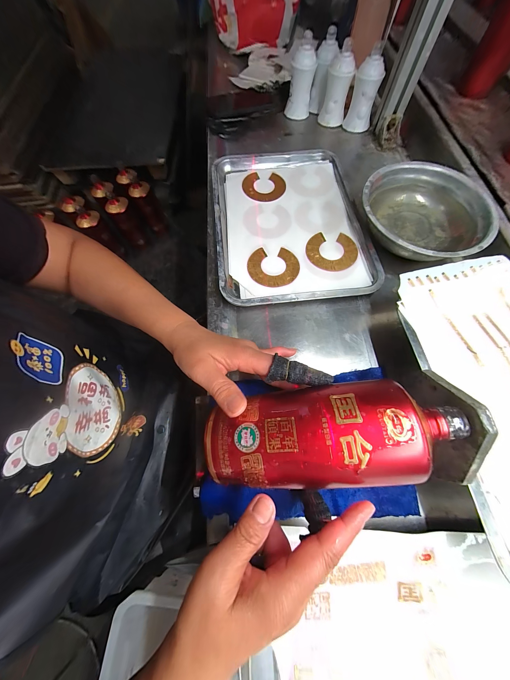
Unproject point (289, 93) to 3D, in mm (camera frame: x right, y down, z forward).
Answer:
(83, -585, 524)

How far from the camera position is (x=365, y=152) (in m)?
0.49

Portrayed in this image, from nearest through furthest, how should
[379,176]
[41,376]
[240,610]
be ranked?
1. [240,610]
2. [41,376]
3. [379,176]

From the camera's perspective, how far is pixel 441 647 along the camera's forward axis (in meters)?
0.21

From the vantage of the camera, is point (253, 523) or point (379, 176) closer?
point (253, 523)

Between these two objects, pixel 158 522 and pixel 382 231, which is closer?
pixel 158 522

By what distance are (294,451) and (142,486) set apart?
22.1cm

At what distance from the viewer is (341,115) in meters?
0.51

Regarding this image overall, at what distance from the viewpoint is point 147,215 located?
32.07 inches

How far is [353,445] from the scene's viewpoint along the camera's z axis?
0.519 ft

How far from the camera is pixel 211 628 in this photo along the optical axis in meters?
0.14

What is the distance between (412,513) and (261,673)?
8.20 inches

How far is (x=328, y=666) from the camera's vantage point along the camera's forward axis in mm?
203

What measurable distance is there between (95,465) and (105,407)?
5.3 cm

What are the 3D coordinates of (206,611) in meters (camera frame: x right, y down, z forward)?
(-0.030, 0.170, 0.138)

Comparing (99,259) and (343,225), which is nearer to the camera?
(99,259)

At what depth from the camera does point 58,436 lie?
17.6 centimetres

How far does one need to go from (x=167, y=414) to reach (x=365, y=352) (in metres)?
0.30

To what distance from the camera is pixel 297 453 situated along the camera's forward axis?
0.17 meters

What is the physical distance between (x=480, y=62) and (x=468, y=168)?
325 mm

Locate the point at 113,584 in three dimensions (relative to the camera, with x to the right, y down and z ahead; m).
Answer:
(-0.161, 0.278, 0.252)

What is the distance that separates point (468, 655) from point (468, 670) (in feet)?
0.04

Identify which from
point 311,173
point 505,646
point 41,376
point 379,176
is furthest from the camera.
point 311,173
